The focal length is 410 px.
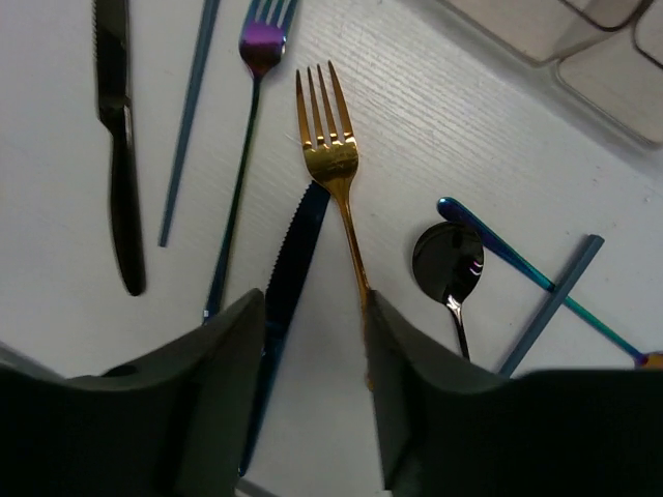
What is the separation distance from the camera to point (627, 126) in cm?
21.3

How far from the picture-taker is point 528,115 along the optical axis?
215mm

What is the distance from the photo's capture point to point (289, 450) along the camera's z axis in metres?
0.268

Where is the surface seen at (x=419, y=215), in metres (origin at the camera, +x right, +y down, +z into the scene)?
(0.049, -0.022, 0.230)

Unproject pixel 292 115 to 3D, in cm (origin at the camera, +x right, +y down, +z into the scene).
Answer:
(-2.1, -7.6, 22.1)

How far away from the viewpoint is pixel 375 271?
9.39 inches

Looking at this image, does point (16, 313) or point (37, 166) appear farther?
point (16, 313)

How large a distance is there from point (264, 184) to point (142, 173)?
71 mm

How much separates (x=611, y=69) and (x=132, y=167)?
0.264 meters

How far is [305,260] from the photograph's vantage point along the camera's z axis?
9.35 inches

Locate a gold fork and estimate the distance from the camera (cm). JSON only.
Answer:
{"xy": [332, 155], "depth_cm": 21.4}

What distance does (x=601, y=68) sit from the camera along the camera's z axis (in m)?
0.208

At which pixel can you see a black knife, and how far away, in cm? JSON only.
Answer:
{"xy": [119, 155], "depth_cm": 22.8}

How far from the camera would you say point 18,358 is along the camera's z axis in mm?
263

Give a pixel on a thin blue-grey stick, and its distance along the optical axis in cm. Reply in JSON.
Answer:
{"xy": [186, 123], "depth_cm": 22.5}

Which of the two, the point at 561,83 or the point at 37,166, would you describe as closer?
the point at 561,83

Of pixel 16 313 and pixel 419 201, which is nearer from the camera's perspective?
pixel 419 201

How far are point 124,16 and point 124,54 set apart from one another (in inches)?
0.74

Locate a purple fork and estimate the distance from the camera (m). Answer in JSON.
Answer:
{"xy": [259, 41], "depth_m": 0.208}

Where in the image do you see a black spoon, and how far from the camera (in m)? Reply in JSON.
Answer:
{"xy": [448, 258], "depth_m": 0.216}

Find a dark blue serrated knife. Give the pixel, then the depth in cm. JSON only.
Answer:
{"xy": [295, 249], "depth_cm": 23.6}

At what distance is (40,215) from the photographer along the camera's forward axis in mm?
241

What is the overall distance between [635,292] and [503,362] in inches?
3.34
